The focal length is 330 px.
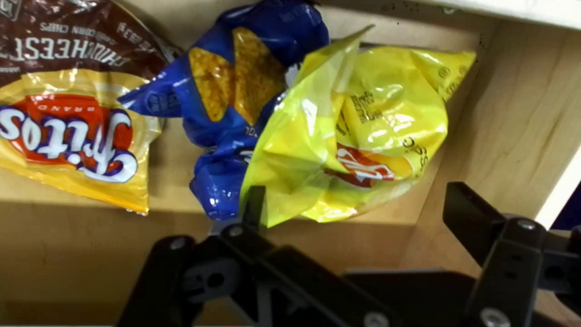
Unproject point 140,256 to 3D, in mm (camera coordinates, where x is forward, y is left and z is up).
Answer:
(264, 121, -74)

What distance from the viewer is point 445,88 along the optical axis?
17.6 cm

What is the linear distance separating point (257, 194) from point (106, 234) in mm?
170

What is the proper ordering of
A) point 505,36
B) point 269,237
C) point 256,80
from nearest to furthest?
point 256,80 < point 505,36 < point 269,237

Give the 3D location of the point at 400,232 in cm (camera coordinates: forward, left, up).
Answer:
(27.7, -8.9, -5.8)

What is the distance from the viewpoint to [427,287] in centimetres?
9.0

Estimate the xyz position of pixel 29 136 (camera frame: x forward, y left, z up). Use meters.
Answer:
(0.191, 0.151, 0.016)

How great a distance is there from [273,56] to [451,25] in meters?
0.12

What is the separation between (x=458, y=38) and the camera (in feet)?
0.67

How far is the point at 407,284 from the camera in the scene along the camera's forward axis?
9.2 cm

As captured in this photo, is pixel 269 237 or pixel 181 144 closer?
pixel 181 144

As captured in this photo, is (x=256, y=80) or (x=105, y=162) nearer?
(x=256, y=80)

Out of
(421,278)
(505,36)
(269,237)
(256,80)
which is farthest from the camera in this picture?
(269,237)

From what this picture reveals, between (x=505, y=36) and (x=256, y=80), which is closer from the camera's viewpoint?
(x=256, y=80)

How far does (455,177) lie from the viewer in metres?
0.23

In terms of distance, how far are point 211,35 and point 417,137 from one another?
113 millimetres

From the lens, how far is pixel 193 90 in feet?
0.52

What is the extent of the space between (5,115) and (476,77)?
0.28 metres

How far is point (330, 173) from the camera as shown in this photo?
16.6cm

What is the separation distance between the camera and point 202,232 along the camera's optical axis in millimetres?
259

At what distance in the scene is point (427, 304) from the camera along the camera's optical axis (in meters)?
0.09

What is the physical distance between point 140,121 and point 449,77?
173 millimetres

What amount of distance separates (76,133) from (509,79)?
0.825 feet
